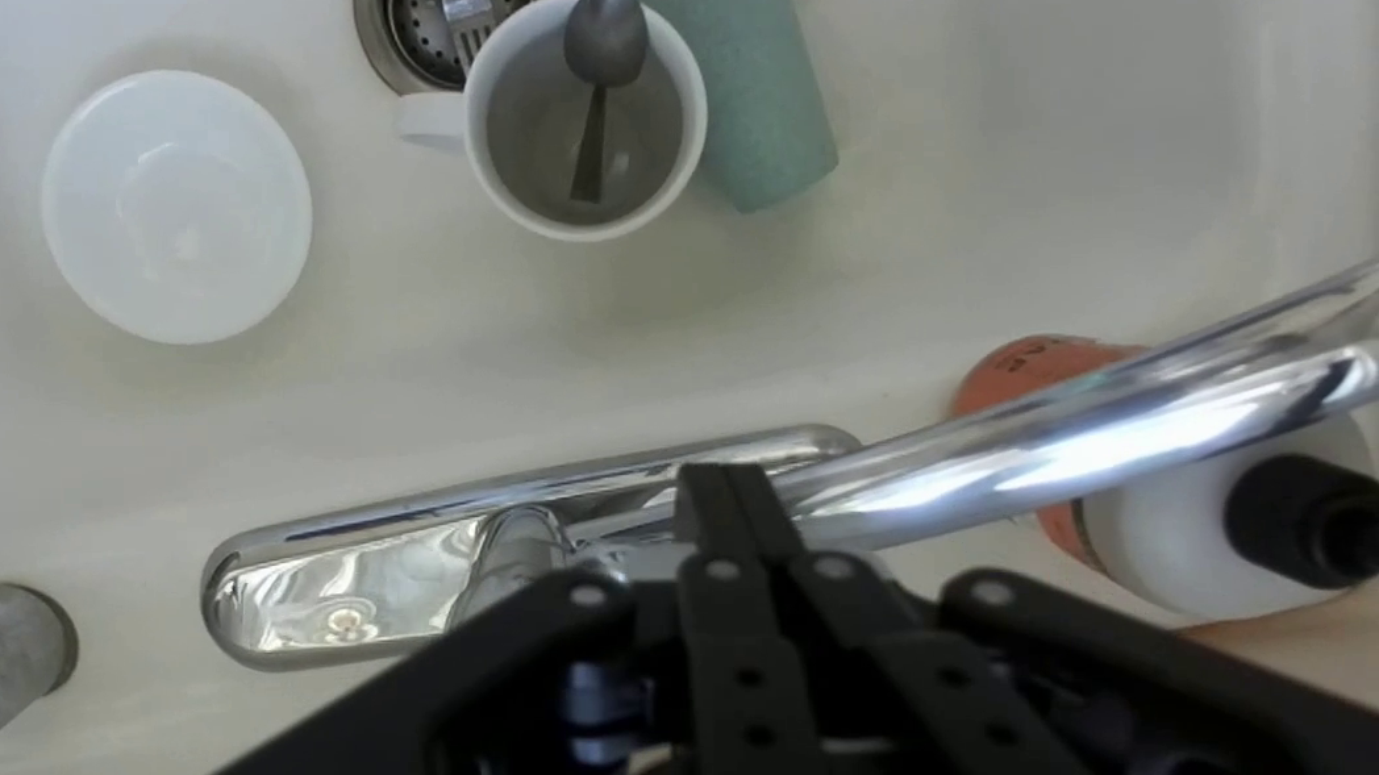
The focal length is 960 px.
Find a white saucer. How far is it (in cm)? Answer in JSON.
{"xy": [173, 179], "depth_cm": 50.9}
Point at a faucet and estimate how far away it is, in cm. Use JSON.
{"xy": [337, 587], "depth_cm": 35.9}
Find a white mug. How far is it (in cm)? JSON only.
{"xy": [512, 120], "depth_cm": 44.3}
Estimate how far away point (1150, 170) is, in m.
0.38
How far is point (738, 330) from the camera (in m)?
0.50
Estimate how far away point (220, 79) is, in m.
0.52
